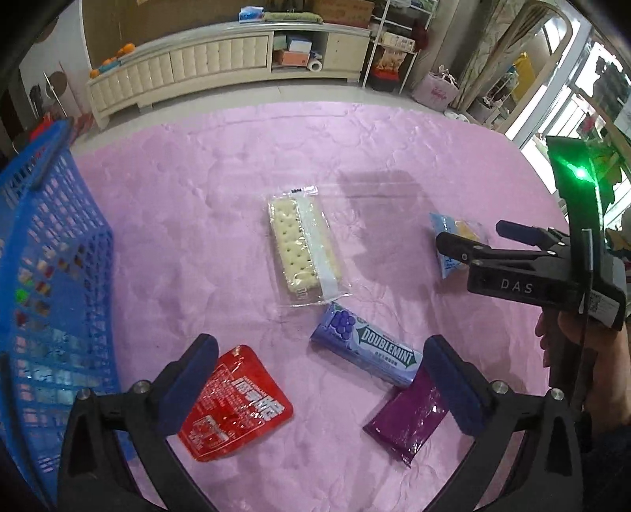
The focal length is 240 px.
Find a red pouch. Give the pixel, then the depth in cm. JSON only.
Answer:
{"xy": [233, 406], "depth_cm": 13.5}

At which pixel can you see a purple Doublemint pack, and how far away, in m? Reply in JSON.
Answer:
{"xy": [367, 351], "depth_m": 0.151}

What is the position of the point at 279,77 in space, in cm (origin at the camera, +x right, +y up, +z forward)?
(-22.7, 107.9, 106.9)

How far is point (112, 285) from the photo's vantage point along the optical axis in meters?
0.155

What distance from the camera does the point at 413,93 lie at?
49.27 inches

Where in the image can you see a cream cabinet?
[205,67]

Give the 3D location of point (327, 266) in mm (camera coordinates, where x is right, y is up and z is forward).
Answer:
(6, -1, 181)

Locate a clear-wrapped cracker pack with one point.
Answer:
[302,252]

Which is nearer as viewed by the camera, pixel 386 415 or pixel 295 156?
pixel 386 415

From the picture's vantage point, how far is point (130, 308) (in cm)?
15.3

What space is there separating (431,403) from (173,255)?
243 millimetres

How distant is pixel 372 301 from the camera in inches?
7.49

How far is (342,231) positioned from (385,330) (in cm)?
9.4

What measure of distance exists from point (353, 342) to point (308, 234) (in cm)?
9.0

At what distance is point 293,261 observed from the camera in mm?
178

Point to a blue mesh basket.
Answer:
[47,252]

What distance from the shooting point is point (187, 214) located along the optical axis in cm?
19.8

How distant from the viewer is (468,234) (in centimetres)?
20.5

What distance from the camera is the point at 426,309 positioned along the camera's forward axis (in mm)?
194

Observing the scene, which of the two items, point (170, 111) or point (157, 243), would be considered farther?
point (170, 111)

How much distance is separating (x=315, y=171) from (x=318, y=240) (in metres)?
0.094

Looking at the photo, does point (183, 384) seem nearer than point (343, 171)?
Yes

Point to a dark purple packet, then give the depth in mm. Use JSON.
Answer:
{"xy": [410, 422], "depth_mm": 142}
